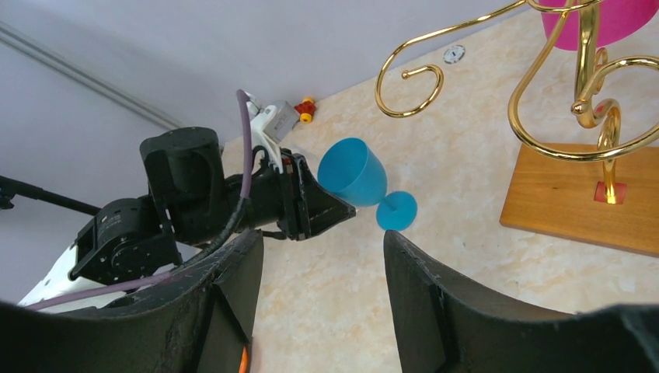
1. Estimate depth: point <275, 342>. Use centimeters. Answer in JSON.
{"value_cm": 62.4}
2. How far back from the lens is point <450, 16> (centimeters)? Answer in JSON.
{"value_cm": 60.0}
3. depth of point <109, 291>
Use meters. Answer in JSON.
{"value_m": 0.302}
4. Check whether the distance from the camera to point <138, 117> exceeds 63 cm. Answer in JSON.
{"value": true}
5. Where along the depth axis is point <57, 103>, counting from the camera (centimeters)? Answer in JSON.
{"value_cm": 77.5}
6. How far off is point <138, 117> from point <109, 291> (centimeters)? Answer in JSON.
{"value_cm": 75.6}
